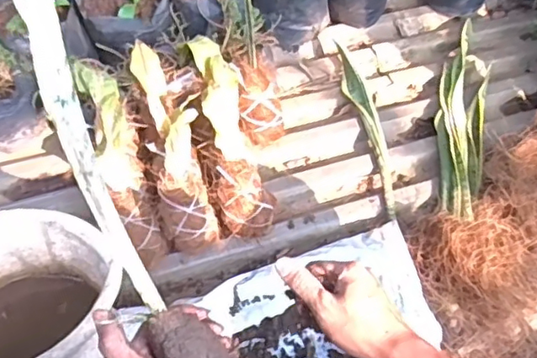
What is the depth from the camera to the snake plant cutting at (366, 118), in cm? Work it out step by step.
Edge pixels: (336, 43), (396, 215)
True span parallel to the image plane: about 32.0 cm
Apparent span = sqrt((396 - 336)^2 + (215 - 43)^2) = 182 px
Focal length: about 580 px
Distance = focal length * true span / apparent span = 580 * 32.0 / 182 = 102.0 cm
